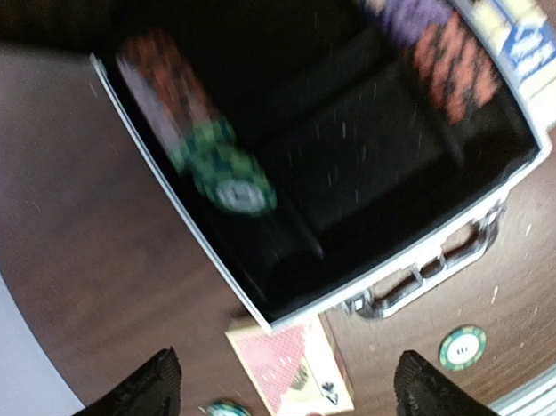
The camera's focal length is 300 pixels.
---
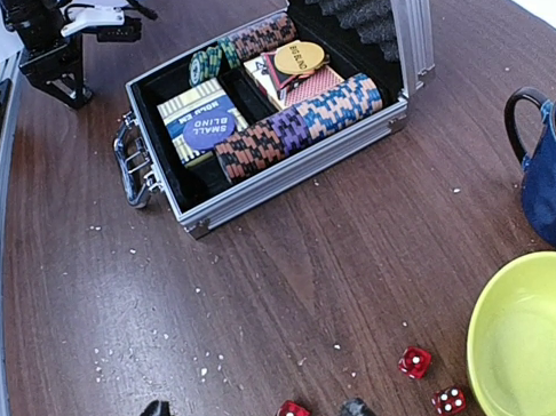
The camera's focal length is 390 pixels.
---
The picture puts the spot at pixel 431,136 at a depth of 0.316 m.
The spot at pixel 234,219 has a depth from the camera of 0.306 m.
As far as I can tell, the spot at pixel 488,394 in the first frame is 0.186 m from the camera.
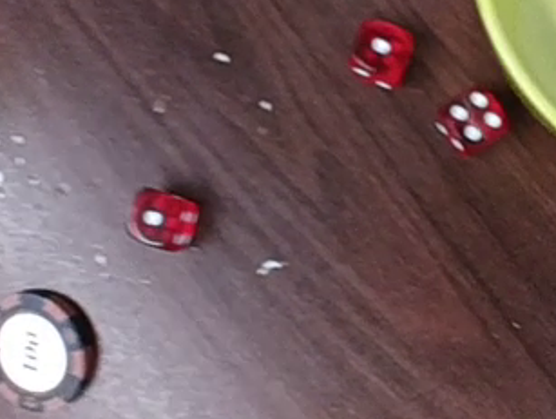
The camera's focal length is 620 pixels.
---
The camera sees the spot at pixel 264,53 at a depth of 0.190 m.
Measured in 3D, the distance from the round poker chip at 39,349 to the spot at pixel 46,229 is 0.039 m.
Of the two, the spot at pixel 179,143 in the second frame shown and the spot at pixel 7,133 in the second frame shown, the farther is the spot at pixel 7,133 in the second frame shown.
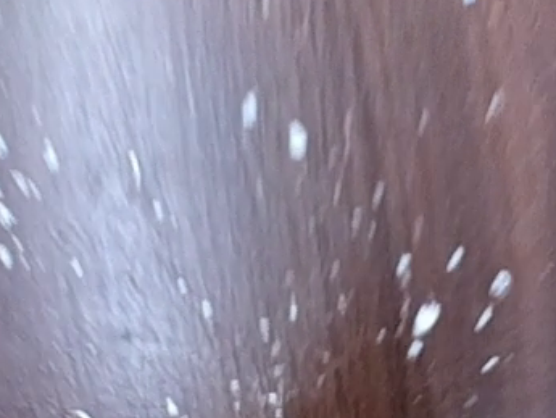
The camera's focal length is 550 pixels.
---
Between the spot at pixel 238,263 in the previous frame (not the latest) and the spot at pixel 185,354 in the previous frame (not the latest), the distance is 0.034 m.
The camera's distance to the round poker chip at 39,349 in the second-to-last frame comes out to 0.191 m.
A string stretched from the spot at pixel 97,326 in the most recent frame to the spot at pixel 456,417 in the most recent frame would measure 0.075 m.
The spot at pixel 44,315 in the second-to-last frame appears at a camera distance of 0.191 m.
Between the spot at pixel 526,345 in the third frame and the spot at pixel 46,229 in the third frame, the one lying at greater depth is the spot at pixel 46,229 in the third frame.
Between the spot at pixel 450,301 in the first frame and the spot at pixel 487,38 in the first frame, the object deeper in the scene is the spot at pixel 450,301 in the first frame.
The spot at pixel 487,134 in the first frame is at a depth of 0.148 m.
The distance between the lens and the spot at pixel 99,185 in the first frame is 0.210 m.
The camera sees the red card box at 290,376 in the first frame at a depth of 0.187 m.
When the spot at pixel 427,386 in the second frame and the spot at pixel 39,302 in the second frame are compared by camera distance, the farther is the spot at pixel 39,302 in the second frame.
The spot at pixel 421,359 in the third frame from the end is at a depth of 0.212 m.
